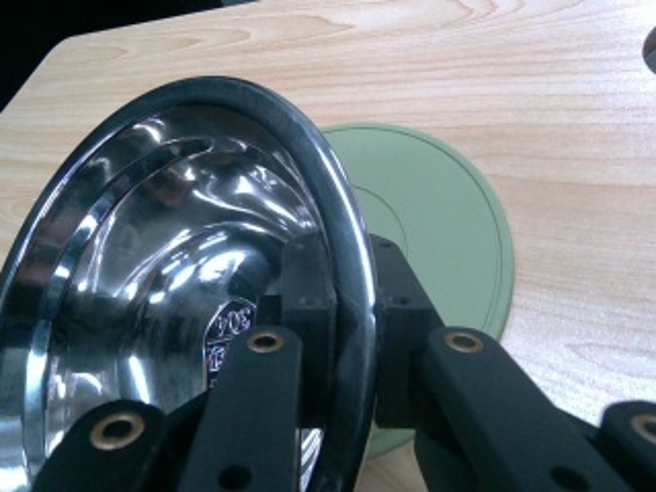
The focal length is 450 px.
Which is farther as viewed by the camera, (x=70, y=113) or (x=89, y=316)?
(x=70, y=113)

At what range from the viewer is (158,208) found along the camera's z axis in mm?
174

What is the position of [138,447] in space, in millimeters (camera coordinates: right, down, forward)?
(-23, 25, 53)

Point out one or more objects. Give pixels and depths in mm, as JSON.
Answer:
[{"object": "flat green round mat", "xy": [433, 224], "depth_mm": 183}, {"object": "bowl", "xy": [162, 298], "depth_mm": 175}]

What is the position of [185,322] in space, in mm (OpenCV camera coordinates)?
(-56, 30, 170)

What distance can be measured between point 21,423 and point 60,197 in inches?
3.34

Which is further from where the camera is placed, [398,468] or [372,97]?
[372,97]

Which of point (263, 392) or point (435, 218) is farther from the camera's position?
point (435, 218)

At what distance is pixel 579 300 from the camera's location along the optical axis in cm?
15.4

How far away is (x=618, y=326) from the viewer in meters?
0.146

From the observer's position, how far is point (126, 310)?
176 mm

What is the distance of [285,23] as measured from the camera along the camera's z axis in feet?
1.006

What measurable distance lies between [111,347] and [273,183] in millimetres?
95

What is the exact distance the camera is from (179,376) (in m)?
0.167

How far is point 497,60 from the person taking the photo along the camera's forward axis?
0.716 ft

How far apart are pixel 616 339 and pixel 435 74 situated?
0.147 m

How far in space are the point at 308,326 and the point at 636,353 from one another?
0.385 feet

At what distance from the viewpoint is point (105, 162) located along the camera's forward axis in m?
0.165
